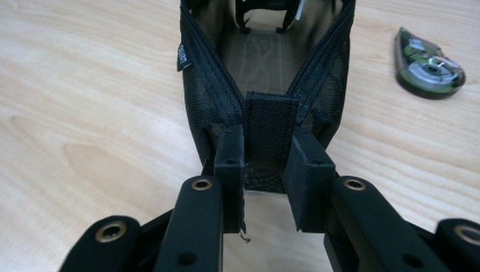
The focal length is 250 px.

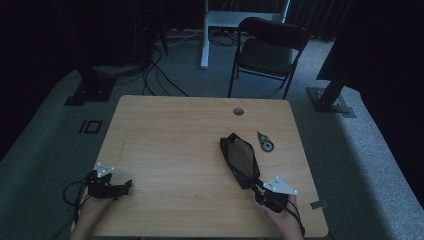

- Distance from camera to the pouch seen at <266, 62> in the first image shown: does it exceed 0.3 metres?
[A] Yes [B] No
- B
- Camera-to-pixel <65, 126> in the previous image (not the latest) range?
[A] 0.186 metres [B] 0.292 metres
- A
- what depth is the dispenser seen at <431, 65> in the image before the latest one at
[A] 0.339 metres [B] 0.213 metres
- B
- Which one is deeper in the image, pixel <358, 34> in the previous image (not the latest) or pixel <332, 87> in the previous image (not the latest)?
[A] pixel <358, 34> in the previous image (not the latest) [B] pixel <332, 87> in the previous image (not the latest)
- A
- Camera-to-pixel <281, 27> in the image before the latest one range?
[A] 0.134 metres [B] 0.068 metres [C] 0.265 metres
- C
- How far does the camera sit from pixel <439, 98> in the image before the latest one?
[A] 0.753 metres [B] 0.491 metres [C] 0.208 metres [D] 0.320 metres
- C
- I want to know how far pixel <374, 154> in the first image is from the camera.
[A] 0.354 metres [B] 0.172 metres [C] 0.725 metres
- B
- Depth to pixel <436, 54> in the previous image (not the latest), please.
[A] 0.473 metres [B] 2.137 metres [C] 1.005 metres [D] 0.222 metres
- D
